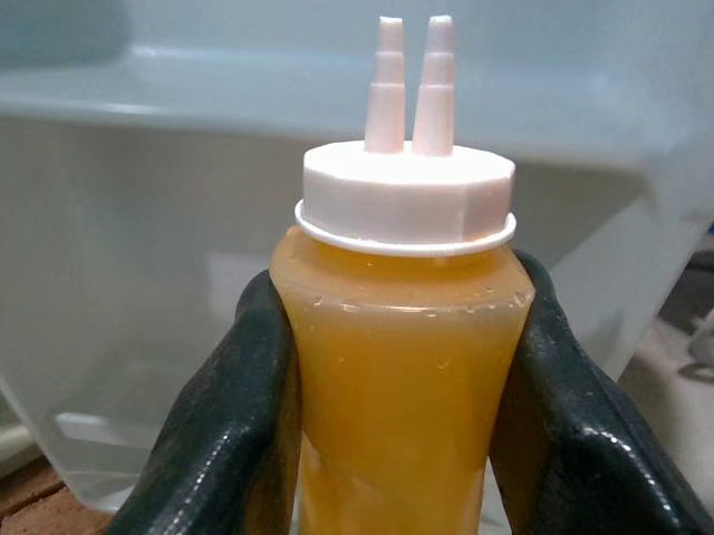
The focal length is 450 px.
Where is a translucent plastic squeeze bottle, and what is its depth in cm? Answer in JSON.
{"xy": [405, 292], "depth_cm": 6.1}
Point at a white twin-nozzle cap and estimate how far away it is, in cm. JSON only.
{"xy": [427, 195], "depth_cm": 6.0}
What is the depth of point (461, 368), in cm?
6.3
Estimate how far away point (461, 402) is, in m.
0.07
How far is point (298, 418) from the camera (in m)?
0.07
